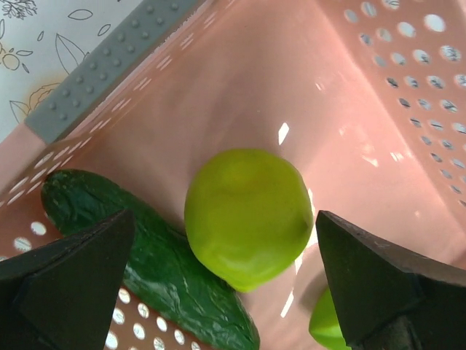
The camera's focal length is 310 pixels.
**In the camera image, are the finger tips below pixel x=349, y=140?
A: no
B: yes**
B

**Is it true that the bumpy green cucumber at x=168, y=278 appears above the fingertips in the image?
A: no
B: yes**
A

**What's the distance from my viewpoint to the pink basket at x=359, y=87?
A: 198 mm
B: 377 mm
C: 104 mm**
A

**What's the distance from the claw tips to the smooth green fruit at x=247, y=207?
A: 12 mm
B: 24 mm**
A

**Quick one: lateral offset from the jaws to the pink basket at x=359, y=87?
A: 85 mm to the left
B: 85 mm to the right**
B

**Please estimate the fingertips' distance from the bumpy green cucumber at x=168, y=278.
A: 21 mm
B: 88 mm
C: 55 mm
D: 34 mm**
C

